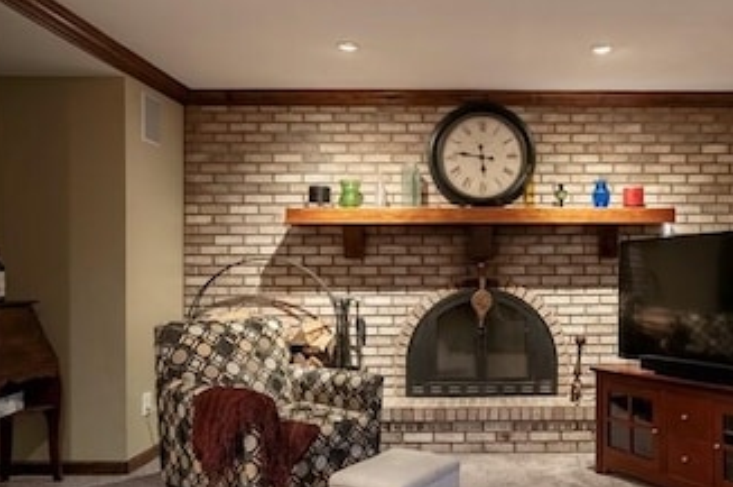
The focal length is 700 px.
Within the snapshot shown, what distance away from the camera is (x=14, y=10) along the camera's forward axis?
131 inches

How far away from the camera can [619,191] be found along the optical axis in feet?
15.0

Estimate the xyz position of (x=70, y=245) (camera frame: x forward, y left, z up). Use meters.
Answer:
(4.29, 1.60, -0.02)

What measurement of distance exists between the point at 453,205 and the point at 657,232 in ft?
4.55

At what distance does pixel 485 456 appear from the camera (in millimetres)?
4204

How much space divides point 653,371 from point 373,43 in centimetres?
229

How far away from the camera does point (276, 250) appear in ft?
16.1

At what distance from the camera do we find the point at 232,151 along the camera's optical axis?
496 cm

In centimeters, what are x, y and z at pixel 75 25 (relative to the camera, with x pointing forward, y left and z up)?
(366, 132, 101)

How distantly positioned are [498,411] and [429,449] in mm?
511

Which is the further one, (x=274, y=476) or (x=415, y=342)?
(x=415, y=342)

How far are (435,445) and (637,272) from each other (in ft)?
5.41

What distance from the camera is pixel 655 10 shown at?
3086 millimetres

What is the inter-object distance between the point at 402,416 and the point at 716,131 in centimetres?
282

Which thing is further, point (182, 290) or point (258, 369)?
point (182, 290)

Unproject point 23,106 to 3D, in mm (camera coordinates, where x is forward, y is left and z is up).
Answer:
(4377, 1857, 750)

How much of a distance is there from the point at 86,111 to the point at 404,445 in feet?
8.77

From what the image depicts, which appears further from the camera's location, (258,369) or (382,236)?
(382,236)

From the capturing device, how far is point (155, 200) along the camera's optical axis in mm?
4627

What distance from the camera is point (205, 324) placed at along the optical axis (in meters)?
3.86

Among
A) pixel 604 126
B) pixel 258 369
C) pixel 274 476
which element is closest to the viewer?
pixel 274 476

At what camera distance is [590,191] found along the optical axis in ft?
15.1

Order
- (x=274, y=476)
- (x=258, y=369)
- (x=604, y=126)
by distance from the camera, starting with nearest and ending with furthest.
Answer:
(x=274, y=476), (x=258, y=369), (x=604, y=126)
